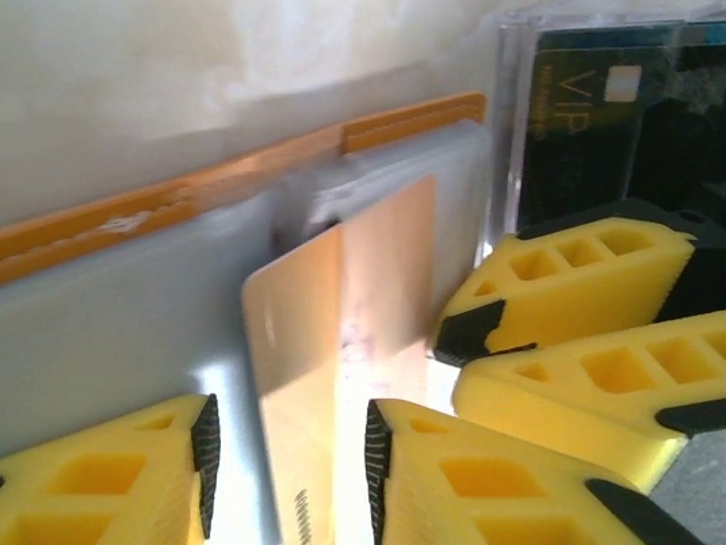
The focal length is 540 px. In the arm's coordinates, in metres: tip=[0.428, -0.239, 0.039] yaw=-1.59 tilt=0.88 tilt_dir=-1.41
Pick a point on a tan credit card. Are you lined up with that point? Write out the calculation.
Tan credit card: at (337, 311)
Where the gripper would land if it went straight down: (273, 412)
Error right in the image ≈ 0.017 m
Error up in the image ≈ 0.014 m
Image right, in the arm's axes = (cos(yaw), sin(yaw)) = (cos(-1.59), sin(-1.59)) = (-0.019, -1.000)
Image up, in the arm's axes = (-sin(yaw), cos(yaw)) = (1.000, -0.019)
Move = error right × image right + error up × image up = 0.017 × (-0.019, -1.000) + 0.014 × (1.000, -0.019) = (0.014, -0.017) m
New position = tip + move = (0.428, -0.239) + (0.014, -0.017) = (0.442, -0.256) m
Distance to move = √(0.014² + (-0.017)²) = 0.022 m
Lined up (within 0.02 m)? 0.022 ≥ 0.02, so no
